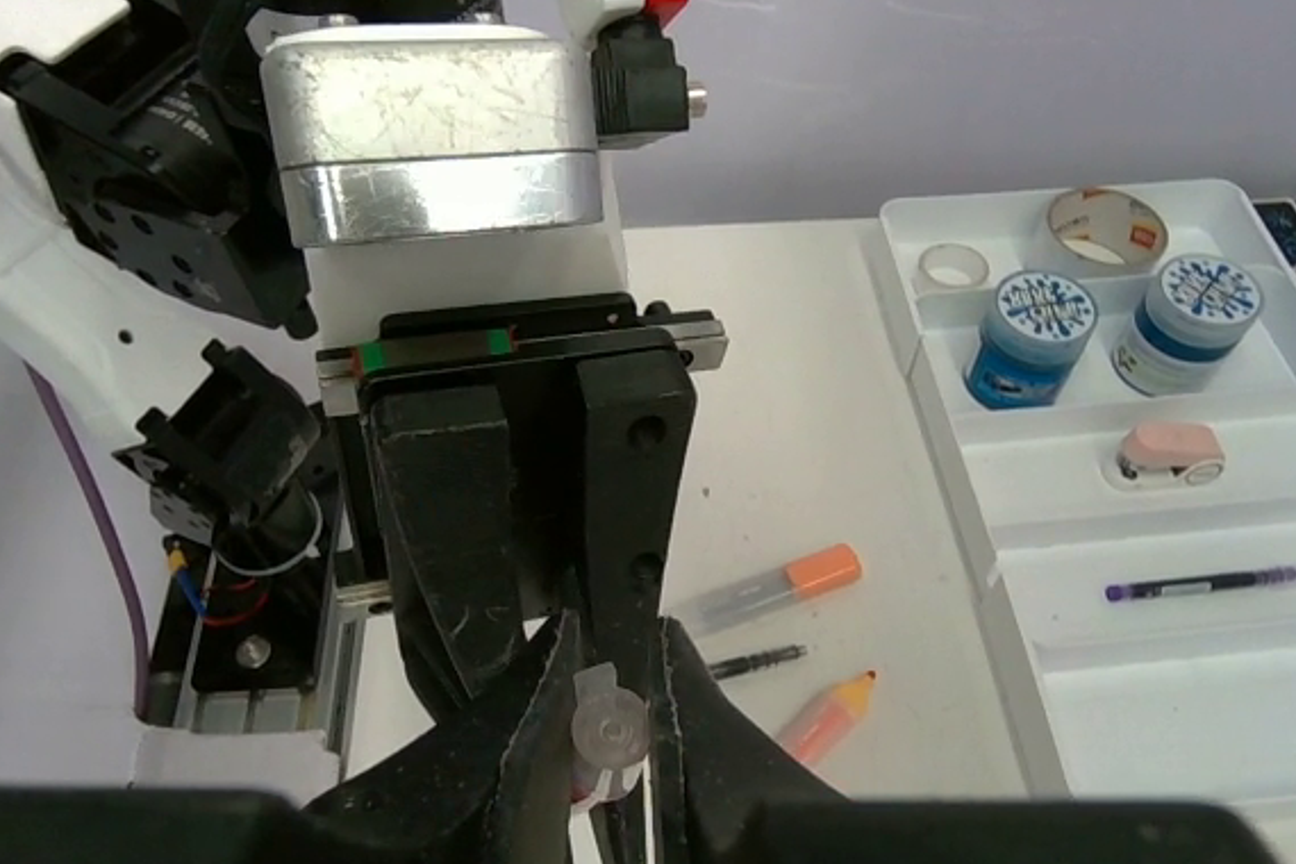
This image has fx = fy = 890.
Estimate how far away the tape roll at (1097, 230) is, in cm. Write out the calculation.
Actual size: about 8.7 cm
Edges: (1040, 234), (1167, 234)
Size in pixels = 1167 - 1040 = 127 px
Distance = focal length * actual size / size in pixels = 890 * 8.7 / 127 = 61.0 cm
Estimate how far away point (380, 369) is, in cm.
15.6
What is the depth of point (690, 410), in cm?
16.8
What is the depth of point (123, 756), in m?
0.49
